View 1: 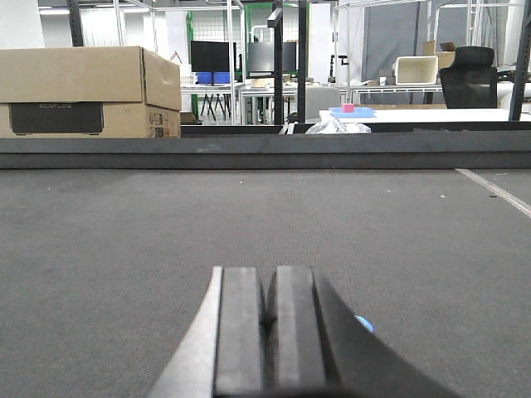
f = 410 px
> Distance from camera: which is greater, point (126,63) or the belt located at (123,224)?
Point (126,63) is the farther one.
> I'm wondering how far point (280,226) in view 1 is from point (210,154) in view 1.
About 39.7 cm, straight-line.
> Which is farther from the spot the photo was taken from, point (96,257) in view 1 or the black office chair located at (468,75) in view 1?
The black office chair located at (468,75) in view 1, by depth.
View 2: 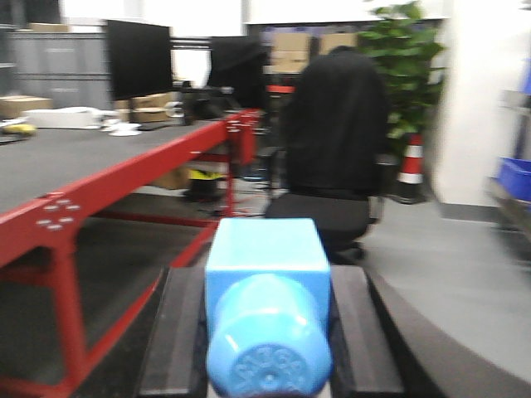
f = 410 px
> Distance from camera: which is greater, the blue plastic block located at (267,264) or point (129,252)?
point (129,252)
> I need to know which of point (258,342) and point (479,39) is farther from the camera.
point (479,39)
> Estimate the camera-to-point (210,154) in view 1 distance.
That's 97.9 cm.
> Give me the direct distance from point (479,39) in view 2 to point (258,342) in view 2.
approx 288.1 cm
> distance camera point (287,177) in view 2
The camera is 221.4 cm from point (287,177) in view 2.
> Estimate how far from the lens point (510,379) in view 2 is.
Looks like 6.6 cm.
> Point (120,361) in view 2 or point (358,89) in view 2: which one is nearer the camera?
Point (120,361) in view 2 is in front.
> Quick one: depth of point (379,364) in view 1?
Looks like 7.5 cm.
